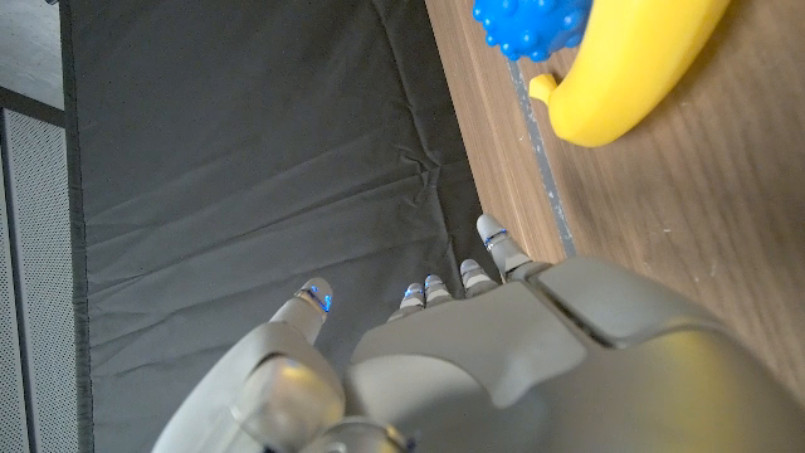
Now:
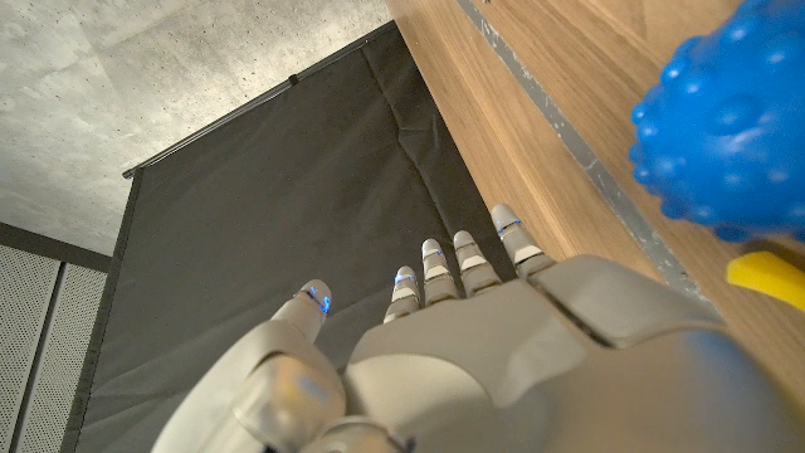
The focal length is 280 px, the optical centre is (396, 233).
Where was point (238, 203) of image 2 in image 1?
[194, 47]
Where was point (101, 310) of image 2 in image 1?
[70, 153]
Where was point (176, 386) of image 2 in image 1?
[166, 219]
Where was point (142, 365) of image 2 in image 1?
[129, 202]
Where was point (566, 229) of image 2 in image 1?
[486, 82]
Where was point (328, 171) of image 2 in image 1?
[291, 18]
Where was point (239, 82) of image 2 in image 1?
out of view
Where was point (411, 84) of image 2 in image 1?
out of view
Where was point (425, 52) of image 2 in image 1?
out of view
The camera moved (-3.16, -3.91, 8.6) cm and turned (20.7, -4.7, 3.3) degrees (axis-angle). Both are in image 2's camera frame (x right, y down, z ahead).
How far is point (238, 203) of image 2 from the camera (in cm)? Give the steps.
Match in image 1: (194, 47)
Lens distortion: small, but non-square pixels can throw off triangulation
Depth by eye ≈ 66.1 cm
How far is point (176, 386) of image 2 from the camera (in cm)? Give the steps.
Match in image 1: (166, 219)
Lens distortion: small, but non-square pixels can throw off triangulation
Depth by eye ≈ 49.3 cm
